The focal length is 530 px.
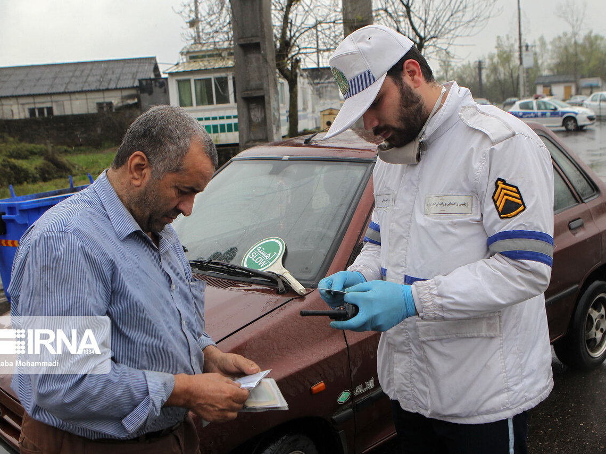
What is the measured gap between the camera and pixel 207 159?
1594 millimetres

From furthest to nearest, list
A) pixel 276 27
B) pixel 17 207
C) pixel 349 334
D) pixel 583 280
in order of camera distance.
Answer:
pixel 276 27 > pixel 17 207 > pixel 583 280 > pixel 349 334

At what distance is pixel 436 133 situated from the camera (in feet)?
5.66

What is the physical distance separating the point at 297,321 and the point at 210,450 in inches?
23.8

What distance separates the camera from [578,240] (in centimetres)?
334

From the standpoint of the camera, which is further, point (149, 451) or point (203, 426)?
point (203, 426)

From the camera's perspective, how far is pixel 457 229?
1.63 metres

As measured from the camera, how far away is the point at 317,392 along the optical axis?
2208mm

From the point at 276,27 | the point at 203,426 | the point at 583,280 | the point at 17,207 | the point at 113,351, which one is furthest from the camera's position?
the point at 276,27

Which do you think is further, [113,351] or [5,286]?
[5,286]

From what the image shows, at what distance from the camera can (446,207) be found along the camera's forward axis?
5.41 ft

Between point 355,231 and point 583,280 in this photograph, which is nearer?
point 355,231

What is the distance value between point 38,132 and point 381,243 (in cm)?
3124

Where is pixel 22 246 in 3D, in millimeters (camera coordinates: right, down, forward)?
(-716, 51, 1370)

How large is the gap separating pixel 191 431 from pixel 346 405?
811 millimetres

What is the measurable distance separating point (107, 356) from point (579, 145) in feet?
73.4

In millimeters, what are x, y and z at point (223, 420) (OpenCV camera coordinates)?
(-223, 541, 1494)

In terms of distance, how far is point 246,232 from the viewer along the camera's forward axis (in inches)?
115

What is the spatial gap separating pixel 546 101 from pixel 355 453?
28.8m

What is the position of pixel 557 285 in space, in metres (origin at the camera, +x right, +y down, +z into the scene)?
(1.53, 0.35, 3.19)

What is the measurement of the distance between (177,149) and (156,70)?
40.9m

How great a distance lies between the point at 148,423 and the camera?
1.45 metres

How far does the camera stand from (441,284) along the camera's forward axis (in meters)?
1.57
